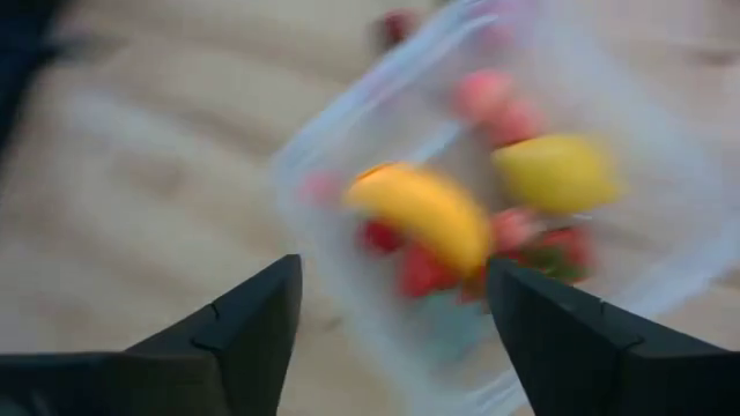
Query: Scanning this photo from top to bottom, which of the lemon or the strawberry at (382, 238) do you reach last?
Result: the strawberry
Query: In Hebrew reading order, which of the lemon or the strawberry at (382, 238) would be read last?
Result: the strawberry
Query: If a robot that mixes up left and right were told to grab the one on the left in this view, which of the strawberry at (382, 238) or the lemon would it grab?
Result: the lemon
